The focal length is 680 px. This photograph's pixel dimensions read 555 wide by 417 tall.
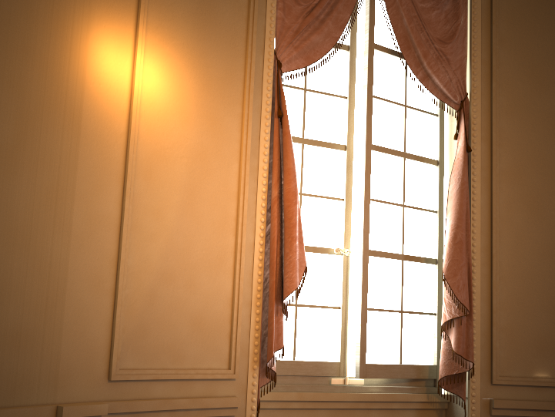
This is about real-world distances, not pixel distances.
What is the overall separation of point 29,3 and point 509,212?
2871mm

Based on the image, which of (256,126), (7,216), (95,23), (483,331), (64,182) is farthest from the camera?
(483,331)

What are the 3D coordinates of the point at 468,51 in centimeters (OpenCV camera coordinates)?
(118, -97, 430)

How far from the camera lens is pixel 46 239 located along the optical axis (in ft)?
8.63

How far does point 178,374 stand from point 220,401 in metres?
0.25

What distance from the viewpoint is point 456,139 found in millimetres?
4141

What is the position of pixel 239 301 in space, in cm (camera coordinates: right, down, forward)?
(-19, 46, 332)

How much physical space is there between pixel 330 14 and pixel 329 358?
6.33ft

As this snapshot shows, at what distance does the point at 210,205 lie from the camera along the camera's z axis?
3.30 m

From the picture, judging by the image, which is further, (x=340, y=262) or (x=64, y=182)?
(x=340, y=262)

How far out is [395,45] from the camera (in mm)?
4238

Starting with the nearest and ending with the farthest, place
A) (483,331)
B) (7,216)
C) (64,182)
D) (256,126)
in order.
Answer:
1. (7,216)
2. (64,182)
3. (256,126)
4. (483,331)

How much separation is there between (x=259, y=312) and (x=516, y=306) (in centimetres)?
160

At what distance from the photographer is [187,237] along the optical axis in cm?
319

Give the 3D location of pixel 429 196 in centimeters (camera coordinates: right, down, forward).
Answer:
(94, -7, 425)

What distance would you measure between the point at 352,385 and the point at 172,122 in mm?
1796

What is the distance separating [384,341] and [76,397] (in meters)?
1.86

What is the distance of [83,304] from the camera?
2746 mm

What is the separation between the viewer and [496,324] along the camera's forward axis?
3948 millimetres

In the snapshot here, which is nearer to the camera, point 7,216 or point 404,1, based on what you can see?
point 7,216

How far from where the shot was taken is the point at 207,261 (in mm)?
3252

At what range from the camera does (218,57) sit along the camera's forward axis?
3431 millimetres

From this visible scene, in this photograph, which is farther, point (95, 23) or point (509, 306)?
point (509, 306)
